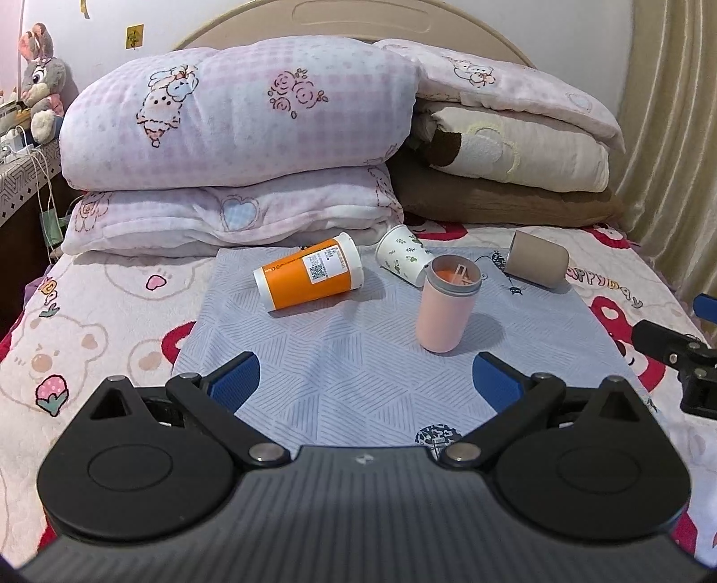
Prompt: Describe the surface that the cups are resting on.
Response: The cups are on a pale blue-grey patterned cloth spread over a bed.

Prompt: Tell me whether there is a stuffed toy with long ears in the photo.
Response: Yes, at the left edge.

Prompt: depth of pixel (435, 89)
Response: approximately 21.5 inches

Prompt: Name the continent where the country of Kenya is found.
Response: Africa

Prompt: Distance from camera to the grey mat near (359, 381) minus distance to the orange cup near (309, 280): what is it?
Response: approximately -2.2 inches

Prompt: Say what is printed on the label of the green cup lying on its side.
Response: The cup with the label is orange, not green; its label shows a QR code.

